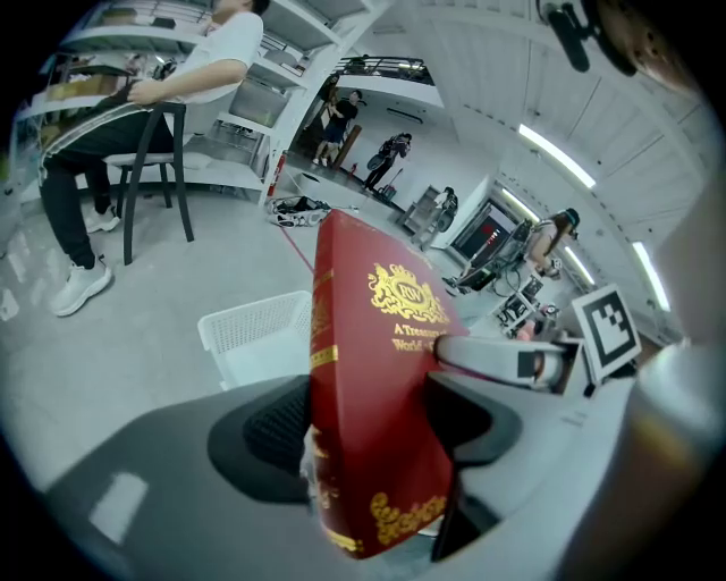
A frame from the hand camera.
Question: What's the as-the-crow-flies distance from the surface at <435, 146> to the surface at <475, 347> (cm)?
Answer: 507

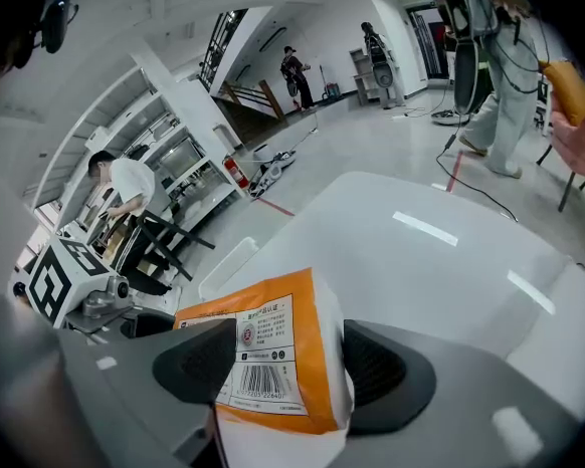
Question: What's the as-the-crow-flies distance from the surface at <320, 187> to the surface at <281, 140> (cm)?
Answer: 161

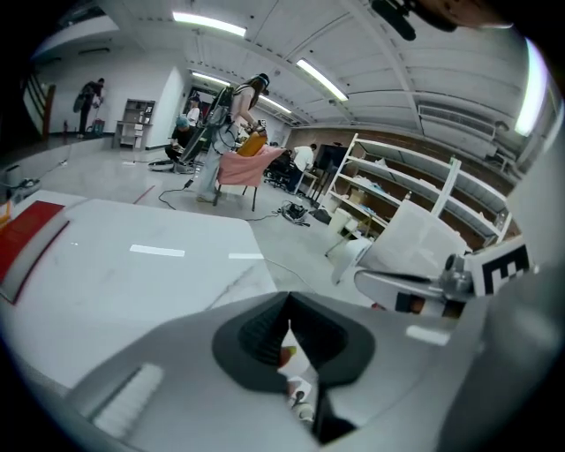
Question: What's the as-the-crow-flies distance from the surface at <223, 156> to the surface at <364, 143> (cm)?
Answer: 263

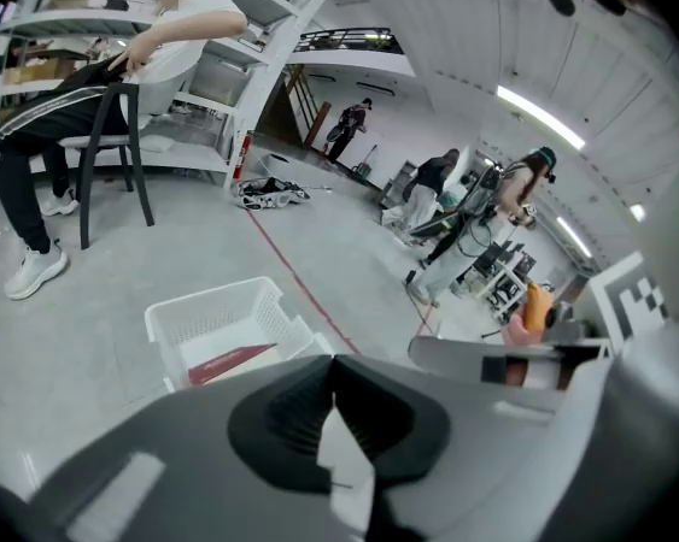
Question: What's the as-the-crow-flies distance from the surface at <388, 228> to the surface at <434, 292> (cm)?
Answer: 157

